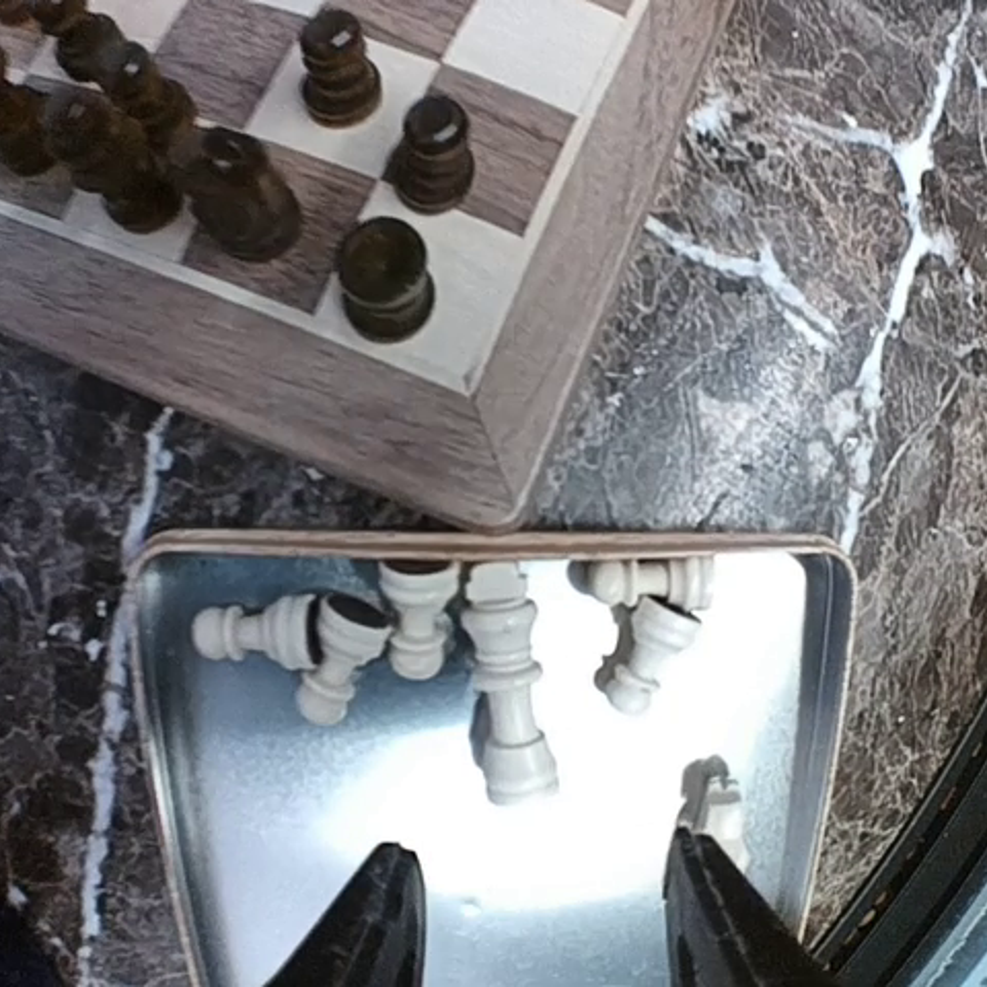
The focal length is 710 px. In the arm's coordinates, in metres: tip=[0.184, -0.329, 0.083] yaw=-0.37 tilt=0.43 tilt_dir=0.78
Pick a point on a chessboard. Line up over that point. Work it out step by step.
Chessboard: at (439, 420)
Where the gripper would land: (498, 743)
Error right in the image ≈ -0.011 m
Error up in the image ≈ 0.068 m
Image right, in the arm's axes = (cos(yaw), sin(yaw)) = (cos(-0.37), sin(-0.37)) = (0.932, -0.362)
Image up, in the arm's axes = (-sin(yaw), cos(yaw)) = (0.362, 0.932)
Move = error right × image right + error up × image up = -0.011 × (0.932, -0.362) + 0.068 × (0.362, 0.932) = (0.014, 0.067) m
Target = tip + move = (0.184, -0.329) + (0.014, 0.067) = (0.198, -0.262) m
Length of the move = √(0.014² + 0.067²) = 0.068 m
Lined up before the move (within 0.02 m)? 0.068 ≥ 0.02, so no
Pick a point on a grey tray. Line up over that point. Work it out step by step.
Grey tray: at (274, 802)
Where the gripper would land: (498, 743)
Error right in the image ≈ -0.054 m
Error up in the image ≈ -0.019 m
Image right, in the arm's axes = (cos(yaw), sin(yaw)) = (cos(-0.37), sin(-0.37)) = (0.932, -0.362)
Image up, in the arm's axes = (-sin(yaw), cos(yaw)) = (0.362, 0.932)
Move = error right × image right + error up × image up = -0.054 × (0.932, -0.362) + (-0.019) × (0.362, 0.932) = (-0.057, 0.002) m
Target = tip + move = (0.184, -0.329) + (-0.057, 0.002) = (0.127, -0.327) m
Length of the move = √((-0.057)² + 0.002²) = 0.057 m
Lined up before the move (within 0.02 m)? 0.057 ≥ 0.02, so no
